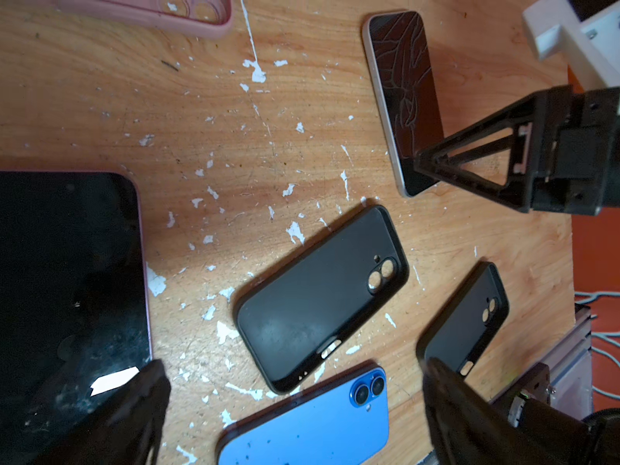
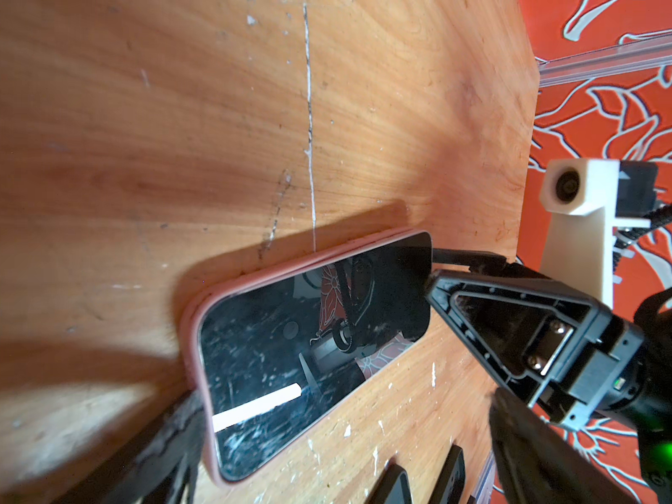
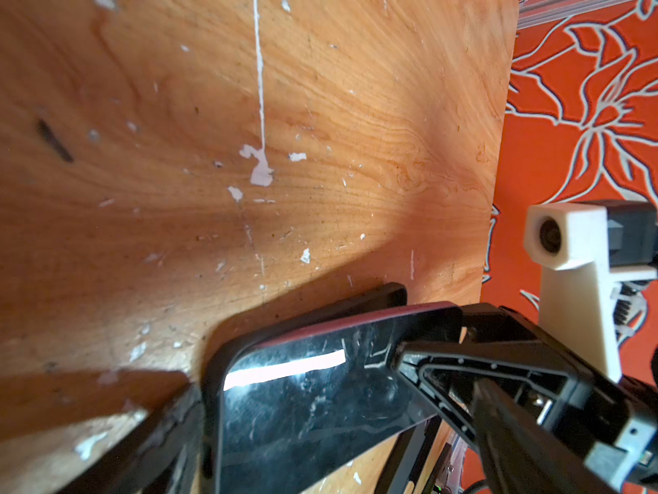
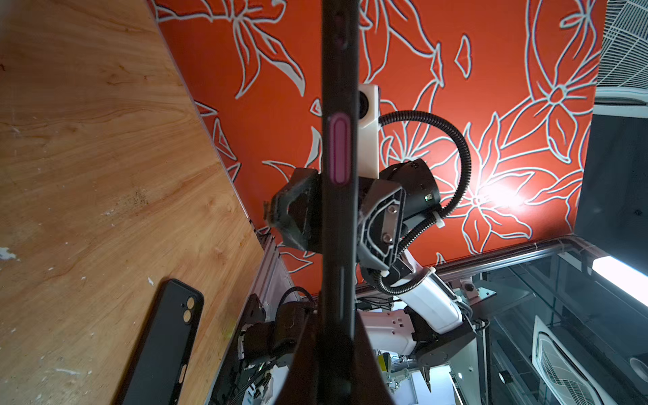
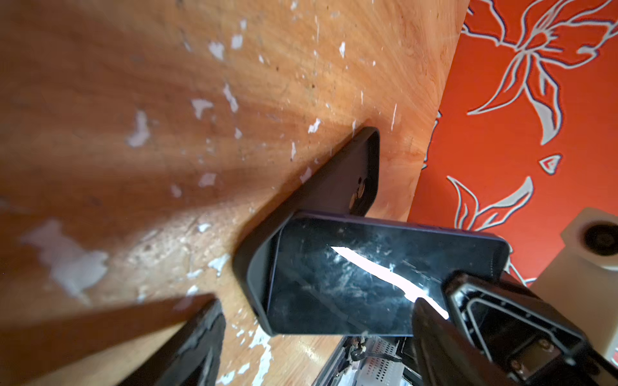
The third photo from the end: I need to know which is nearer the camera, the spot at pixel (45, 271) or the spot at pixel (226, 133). The spot at pixel (45, 271) is closer.
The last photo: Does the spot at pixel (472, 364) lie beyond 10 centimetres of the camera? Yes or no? no
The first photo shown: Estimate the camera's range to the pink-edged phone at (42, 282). About 11.4 centimetres from the camera.
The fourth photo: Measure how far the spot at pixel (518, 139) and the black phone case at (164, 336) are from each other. Roughly 84.8 centimetres in a straight line.
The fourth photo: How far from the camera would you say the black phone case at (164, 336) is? The black phone case at (164, 336) sits about 29.3 centimetres away.
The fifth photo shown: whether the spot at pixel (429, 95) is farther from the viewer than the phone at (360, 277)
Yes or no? yes
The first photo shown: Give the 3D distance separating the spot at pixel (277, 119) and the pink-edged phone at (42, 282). About 15.6 centimetres, straight-line.
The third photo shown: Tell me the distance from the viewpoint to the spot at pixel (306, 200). 13.0 centimetres.
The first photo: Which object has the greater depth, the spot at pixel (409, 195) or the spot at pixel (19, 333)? Farther: the spot at pixel (409, 195)
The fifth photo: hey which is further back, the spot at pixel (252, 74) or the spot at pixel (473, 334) The spot at pixel (473, 334) lies farther out.
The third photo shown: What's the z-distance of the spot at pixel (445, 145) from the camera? The camera is 27.1 centimetres from the spot at pixel (445, 145).
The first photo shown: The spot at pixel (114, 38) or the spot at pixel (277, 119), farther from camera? The spot at pixel (277, 119).
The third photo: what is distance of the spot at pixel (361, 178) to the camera Around 16.3 centimetres.
